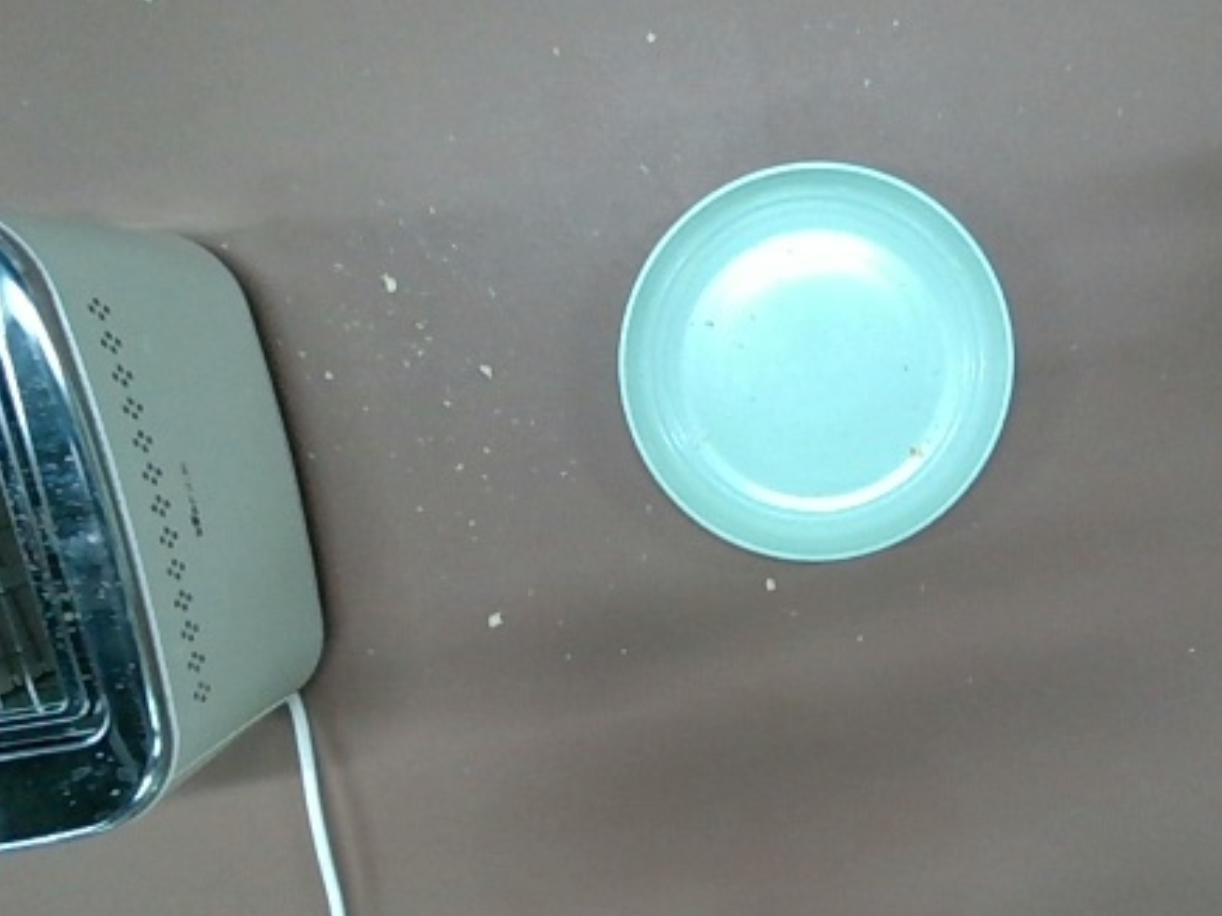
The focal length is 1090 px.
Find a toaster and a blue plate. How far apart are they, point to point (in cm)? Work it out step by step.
Toaster: at (71, 436), depth ≈ 39.4 cm
Blue plate: at (816, 347), depth ≈ 56.2 cm
Difference across the image ≈ 28.6 cm
Depth difference = 56.2 − 39.4 = 16.8 cm
Distance = √(difference across the image² + depth difference²) = √(28.6² + 16.8²) = 33.2 cm
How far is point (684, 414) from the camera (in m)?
0.56
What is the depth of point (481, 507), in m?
0.58
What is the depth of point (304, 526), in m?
0.57
